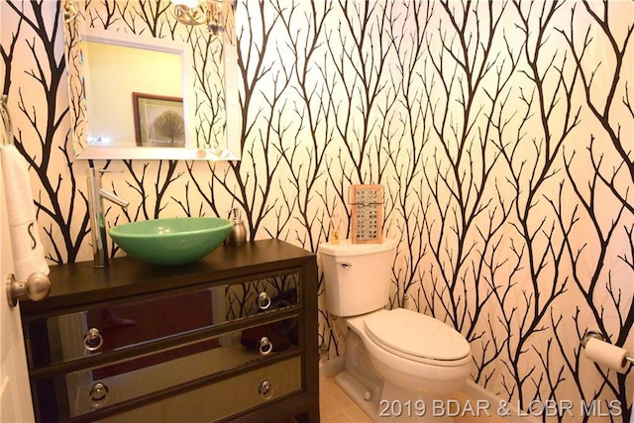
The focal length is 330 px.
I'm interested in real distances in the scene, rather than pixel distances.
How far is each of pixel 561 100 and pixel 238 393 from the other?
1.60 meters

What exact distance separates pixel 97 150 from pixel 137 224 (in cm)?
31

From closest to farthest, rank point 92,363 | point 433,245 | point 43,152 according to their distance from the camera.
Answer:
point 92,363 < point 43,152 < point 433,245

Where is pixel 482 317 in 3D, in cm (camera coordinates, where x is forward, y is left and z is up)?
(158, -78, -50)

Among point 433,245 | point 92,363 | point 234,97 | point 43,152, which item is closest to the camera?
point 92,363

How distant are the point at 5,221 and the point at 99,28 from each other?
95cm

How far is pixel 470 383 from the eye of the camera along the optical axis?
167 cm

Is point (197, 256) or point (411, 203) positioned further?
point (411, 203)

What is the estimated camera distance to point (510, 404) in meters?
1.49

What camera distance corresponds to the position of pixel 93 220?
1.15 meters

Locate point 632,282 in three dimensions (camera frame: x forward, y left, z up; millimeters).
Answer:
(1097, -1035, -234)

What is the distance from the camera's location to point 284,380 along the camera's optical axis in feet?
4.38

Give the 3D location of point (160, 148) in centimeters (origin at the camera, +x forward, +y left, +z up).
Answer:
(136, 63, 26)

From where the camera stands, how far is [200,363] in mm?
1154

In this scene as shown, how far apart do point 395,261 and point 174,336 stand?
1.33m

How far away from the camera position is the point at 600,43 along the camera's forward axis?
1.11m

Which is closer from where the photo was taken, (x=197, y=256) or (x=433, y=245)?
(x=197, y=256)

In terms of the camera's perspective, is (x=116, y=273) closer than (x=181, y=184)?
Yes

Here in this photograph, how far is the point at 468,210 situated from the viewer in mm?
1587

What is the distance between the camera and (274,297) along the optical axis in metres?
1.27

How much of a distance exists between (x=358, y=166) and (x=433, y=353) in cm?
101

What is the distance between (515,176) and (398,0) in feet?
3.72

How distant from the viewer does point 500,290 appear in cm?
149
